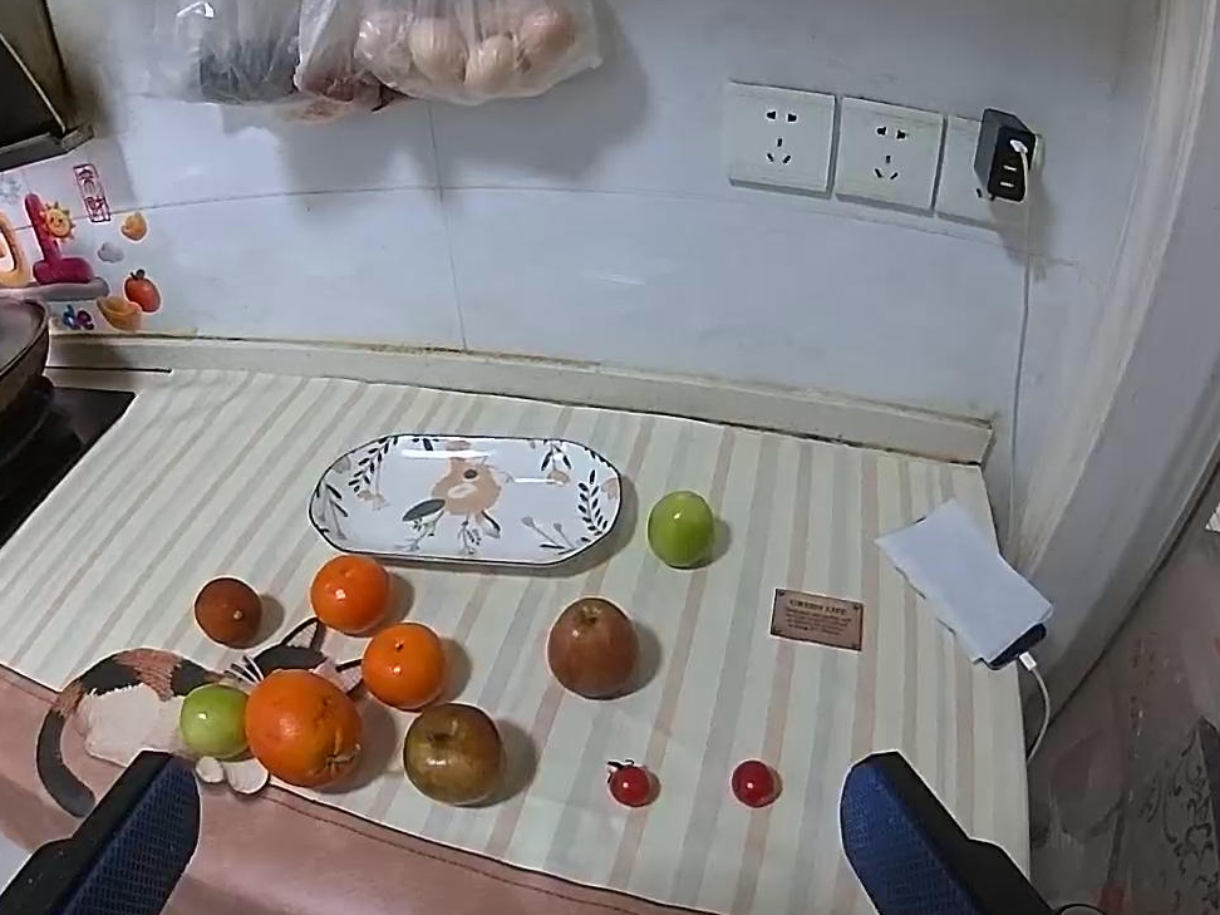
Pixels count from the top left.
Q1. If the camera had to face away from the patterned plate @ x=416, y=496, which way would it rotate, right or left?
A) left B) right
A1. B) right

Q2. For the quickest grab of the patterned plate @ x=416, y=496, should the gripper parked at the right or left edge of the picture be used?
A) left B) right
A2. A) left

